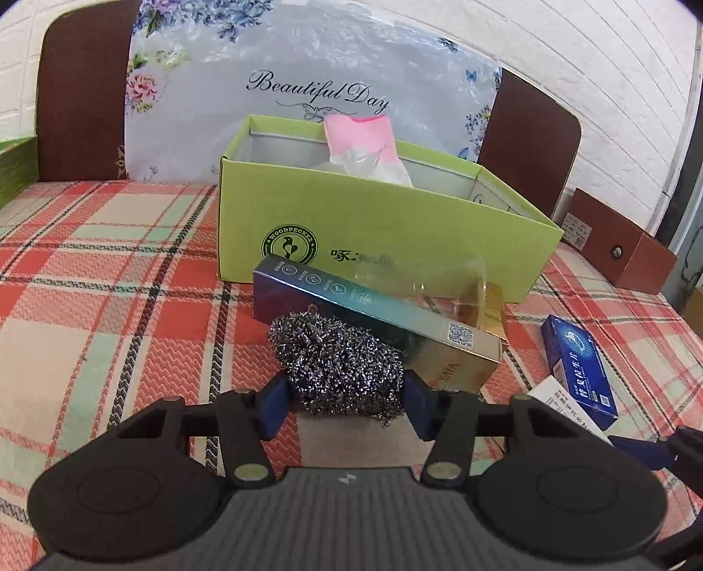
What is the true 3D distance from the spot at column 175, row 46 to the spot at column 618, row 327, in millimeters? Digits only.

652

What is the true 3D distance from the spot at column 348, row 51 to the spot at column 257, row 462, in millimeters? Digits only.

406

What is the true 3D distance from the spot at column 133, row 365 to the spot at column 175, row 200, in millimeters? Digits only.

219

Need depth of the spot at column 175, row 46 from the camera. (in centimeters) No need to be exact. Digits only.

25

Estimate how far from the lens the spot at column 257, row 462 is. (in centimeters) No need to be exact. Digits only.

6

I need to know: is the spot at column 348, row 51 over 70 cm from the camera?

No

